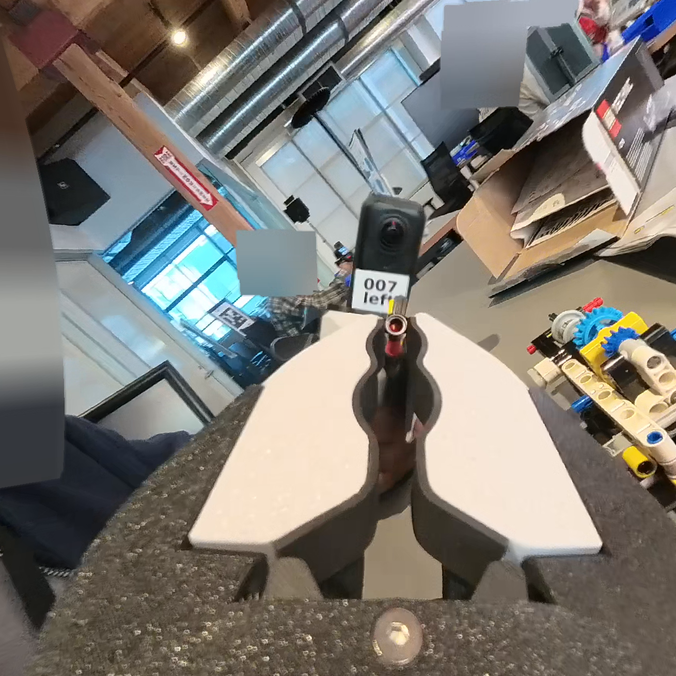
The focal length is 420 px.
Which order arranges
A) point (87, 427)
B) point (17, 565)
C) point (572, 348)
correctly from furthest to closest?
point (87, 427) → point (17, 565) → point (572, 348)

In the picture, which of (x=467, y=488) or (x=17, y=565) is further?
(x=17, y=565)

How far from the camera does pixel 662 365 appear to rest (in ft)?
0.40

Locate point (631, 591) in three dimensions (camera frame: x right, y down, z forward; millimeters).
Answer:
(41, 36, 52)

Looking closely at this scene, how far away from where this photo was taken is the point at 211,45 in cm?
442.0

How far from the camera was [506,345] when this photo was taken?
0.32m

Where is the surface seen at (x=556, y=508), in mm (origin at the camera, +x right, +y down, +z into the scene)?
(37, 29, 64)

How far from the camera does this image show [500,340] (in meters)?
0.34

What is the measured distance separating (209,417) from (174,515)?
806 mm

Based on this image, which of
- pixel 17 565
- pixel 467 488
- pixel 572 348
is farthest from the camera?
pixel 17 565

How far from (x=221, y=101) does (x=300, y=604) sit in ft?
17.24

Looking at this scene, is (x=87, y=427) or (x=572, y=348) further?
(x=87, y=427)

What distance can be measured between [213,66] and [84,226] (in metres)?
1.97

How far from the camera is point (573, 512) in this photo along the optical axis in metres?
0.06

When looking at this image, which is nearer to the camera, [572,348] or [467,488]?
[467,488]

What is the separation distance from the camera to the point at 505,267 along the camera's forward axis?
45.0 centimetres

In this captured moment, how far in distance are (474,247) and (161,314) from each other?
4.43 metres

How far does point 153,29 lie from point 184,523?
4.78 meters

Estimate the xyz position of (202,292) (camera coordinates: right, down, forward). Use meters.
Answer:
(-1.557, -0.540, 5.302)

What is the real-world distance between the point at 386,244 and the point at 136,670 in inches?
10.46

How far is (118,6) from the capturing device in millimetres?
3225

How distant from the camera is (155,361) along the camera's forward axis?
12.932 ft

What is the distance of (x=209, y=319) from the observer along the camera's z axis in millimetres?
3824
